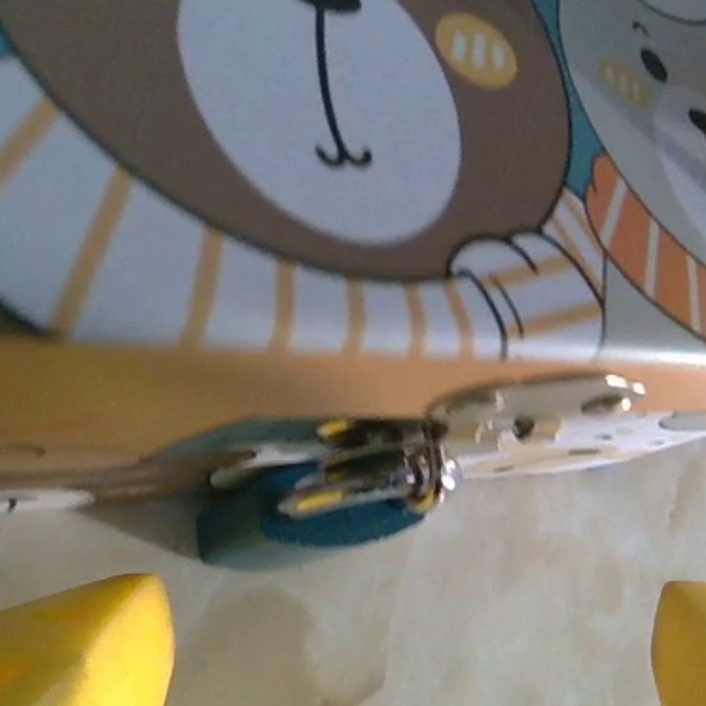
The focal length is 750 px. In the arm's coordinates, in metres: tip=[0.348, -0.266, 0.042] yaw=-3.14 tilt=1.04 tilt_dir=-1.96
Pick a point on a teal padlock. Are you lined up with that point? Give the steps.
Teal padlock: at (311, 498)
Going straight down, the gripper lands at: (316, 634)
Error right in the picture: about -0.017 m
Error up in the picture: about 0.012 m
Picture right, in the arm's axes = (cos(yaw), sin(yaw)) = (cos(-3.14), sin(-3.14)) = (-1.000, -0.002)
Picture up, in the arm's axes = (-sin(yaw), cos(yaw)) = (0.002, -1.000)
Move = error right * picture right + error up * picture up = -0.017 * (-1.000, -0.002) + 0.012 * (0.002, -1.000) = (0.017, -0.012) m
Target = tip + move = (0.348, -0.266) + (0.017, -0.012) = (0.365, -0.278) m
Length of the move = sqrt(0.017^2 + (-0.012)^2) = 0.021 m
Lined up (within 0.02 m)? 0.021 >= 0.02, so no
